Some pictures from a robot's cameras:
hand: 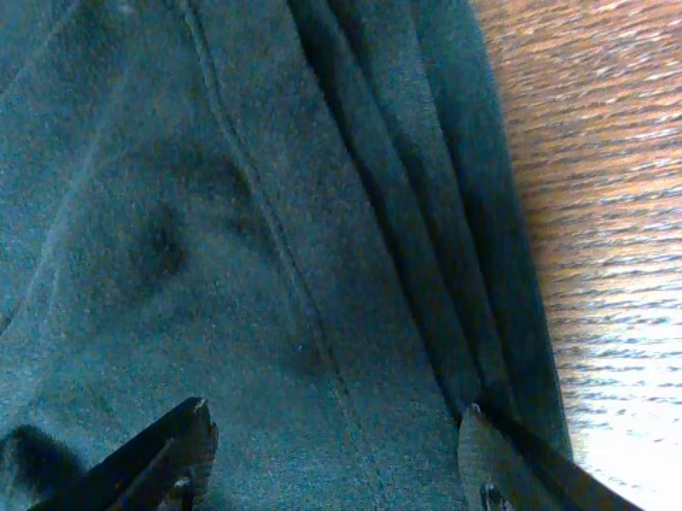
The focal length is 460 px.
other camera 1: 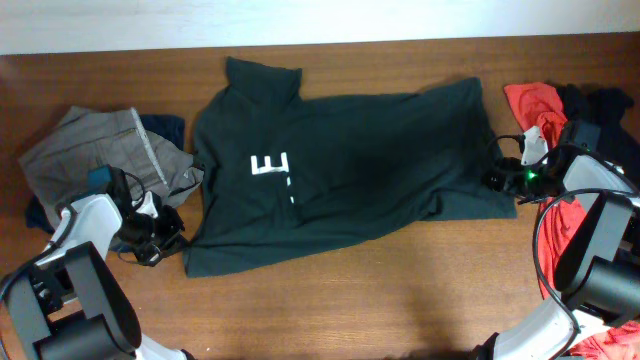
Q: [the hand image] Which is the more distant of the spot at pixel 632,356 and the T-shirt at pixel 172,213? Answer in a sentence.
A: It's the T-shirt at pixel 172,213.
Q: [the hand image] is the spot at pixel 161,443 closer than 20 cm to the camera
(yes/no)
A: Yes.
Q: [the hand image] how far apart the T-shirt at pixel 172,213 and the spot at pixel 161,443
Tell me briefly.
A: Around 6.1 cm, point to point.
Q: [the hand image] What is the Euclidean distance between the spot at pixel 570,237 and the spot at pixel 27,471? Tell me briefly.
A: Somewhere around 19.1 cm.
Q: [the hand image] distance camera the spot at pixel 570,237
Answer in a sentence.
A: That's 8.8 cm.
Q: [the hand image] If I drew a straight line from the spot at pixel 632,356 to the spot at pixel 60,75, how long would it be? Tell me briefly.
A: ~15.3 cm
